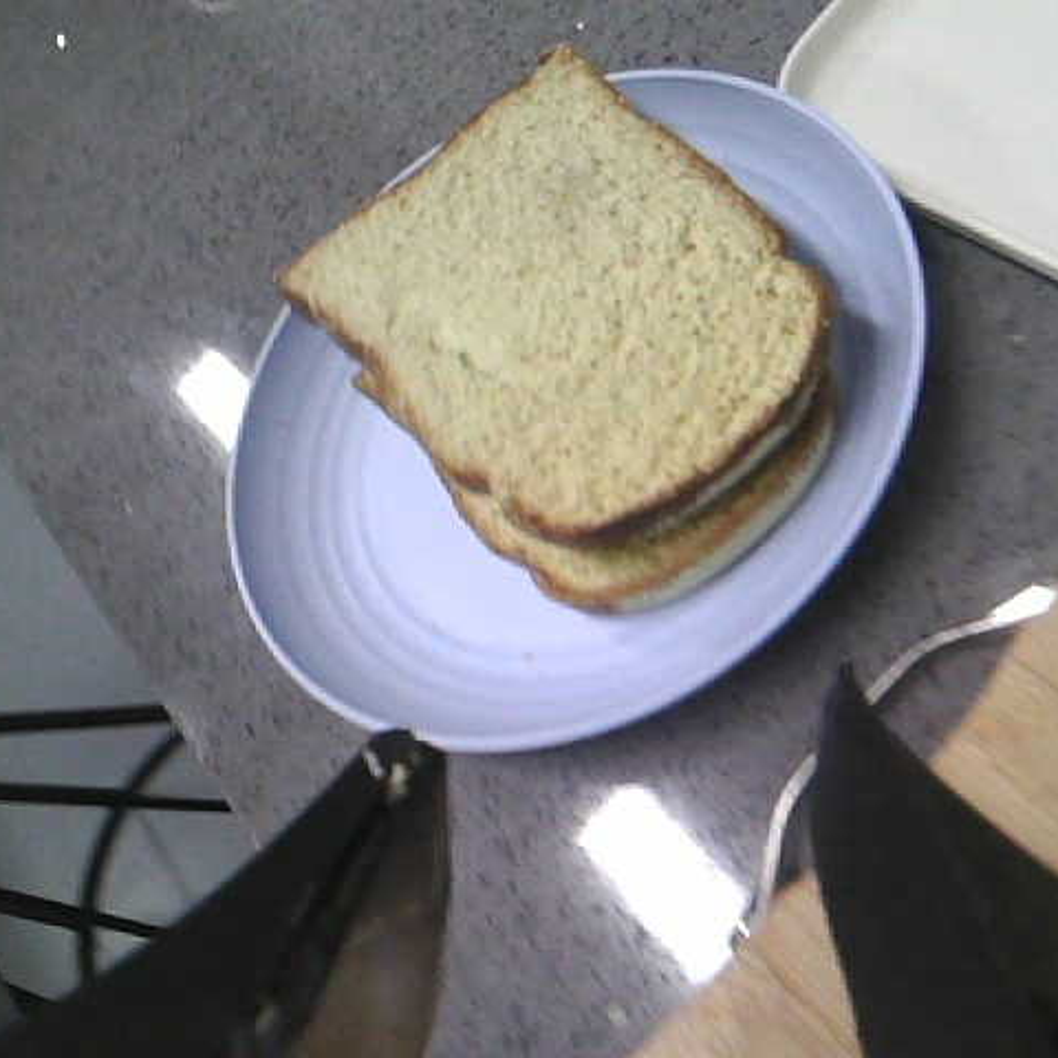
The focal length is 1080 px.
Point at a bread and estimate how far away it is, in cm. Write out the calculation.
Location: (580, 318)
Endpoints: (427, 448), (727, 182)
Apparent size = √((727 - 427)² + (448 - 182)²) = 401 px
Real size ≈ 10.5 cm
Distance = focal length × real size / apparent size = 1080 × 10.5 / 401 = 28.3 cm
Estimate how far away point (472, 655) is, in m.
0.32
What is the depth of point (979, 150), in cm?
31.3
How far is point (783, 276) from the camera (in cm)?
27.0
